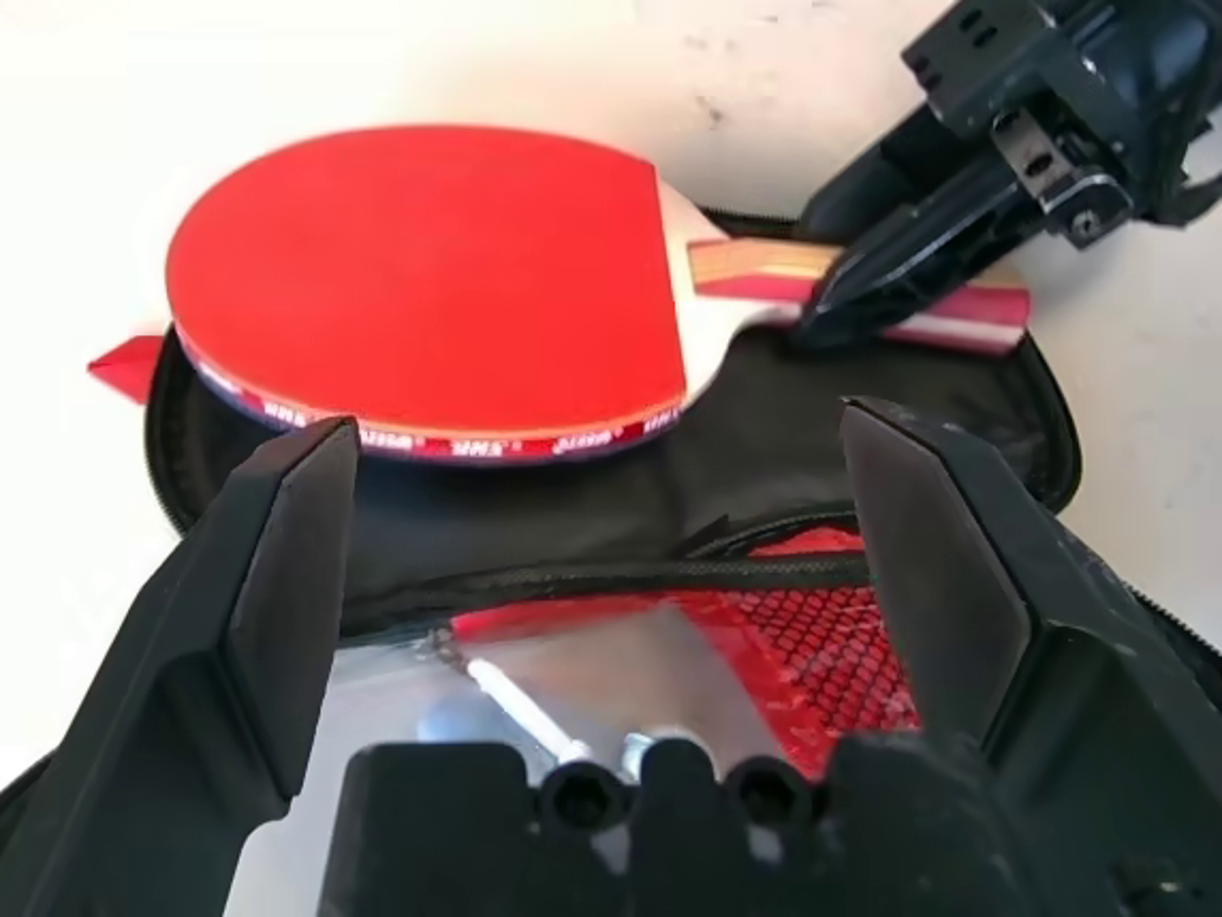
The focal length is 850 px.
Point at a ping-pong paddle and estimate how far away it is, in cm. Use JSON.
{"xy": [498, 296], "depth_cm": 24.5}
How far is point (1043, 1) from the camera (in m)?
0.209
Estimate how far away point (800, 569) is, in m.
0.208
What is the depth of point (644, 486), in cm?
24.5
